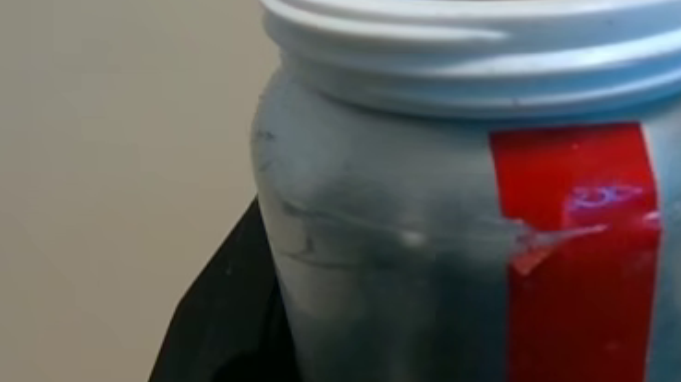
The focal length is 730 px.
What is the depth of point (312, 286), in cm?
7.4
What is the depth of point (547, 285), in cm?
6.4
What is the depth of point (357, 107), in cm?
6.7
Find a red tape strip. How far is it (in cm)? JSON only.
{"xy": [580, 183], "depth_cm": 6.4}
